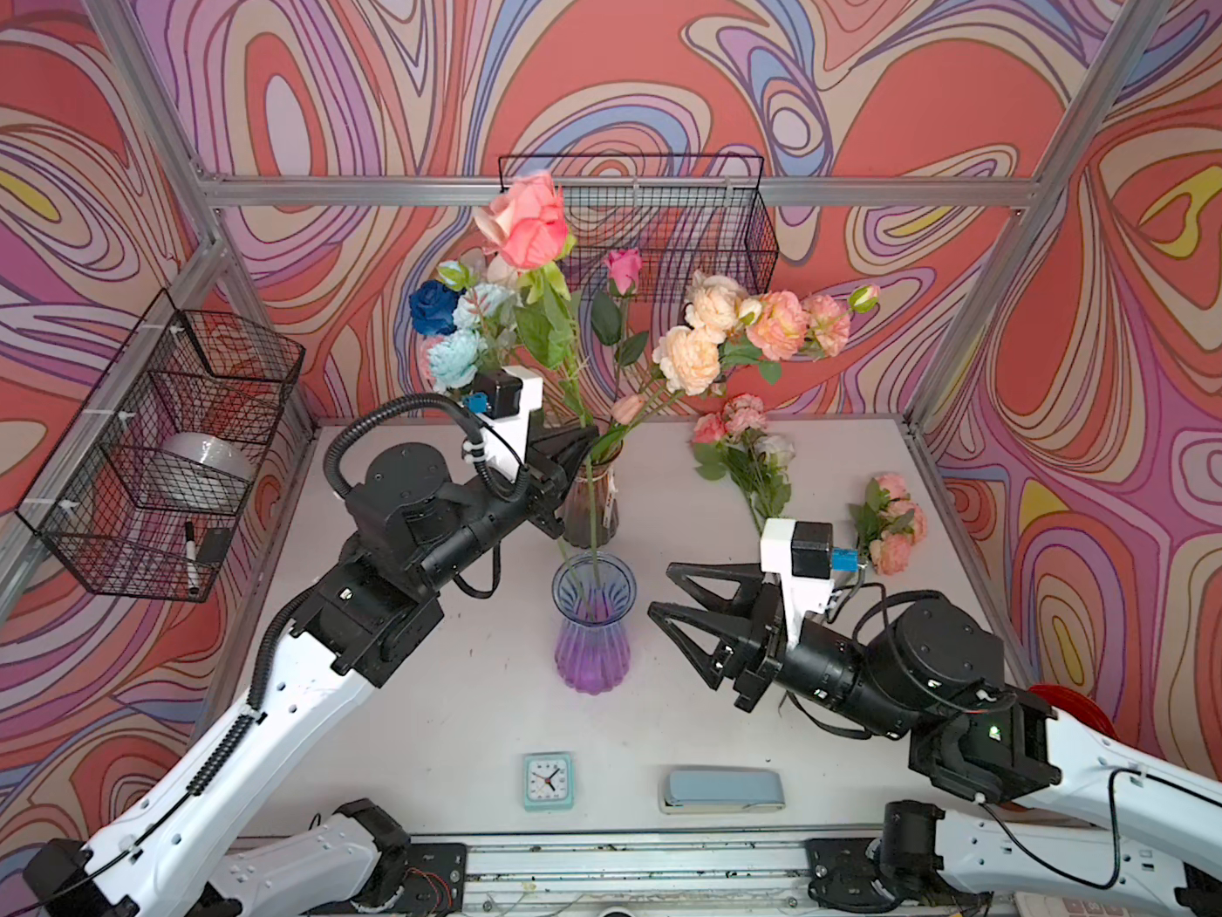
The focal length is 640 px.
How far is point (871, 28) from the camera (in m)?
0.81
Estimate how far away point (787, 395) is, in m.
1.26
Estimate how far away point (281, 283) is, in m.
1.04
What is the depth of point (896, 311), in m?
1.12
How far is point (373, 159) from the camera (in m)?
0.91
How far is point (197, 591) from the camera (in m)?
0.70
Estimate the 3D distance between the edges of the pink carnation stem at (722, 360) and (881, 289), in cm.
18.7
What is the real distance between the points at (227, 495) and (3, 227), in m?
0.33
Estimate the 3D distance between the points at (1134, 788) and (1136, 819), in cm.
2.1
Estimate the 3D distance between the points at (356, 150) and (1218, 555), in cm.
115.6
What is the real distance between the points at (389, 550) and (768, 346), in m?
0.48
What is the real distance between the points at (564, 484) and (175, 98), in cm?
78.5
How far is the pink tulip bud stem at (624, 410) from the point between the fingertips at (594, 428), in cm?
24.7
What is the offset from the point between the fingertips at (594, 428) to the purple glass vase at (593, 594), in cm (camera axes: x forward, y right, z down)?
22.5, 0.2, 19.3
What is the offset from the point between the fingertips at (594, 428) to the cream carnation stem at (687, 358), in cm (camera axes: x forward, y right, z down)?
12.3, 10.6, -8.9
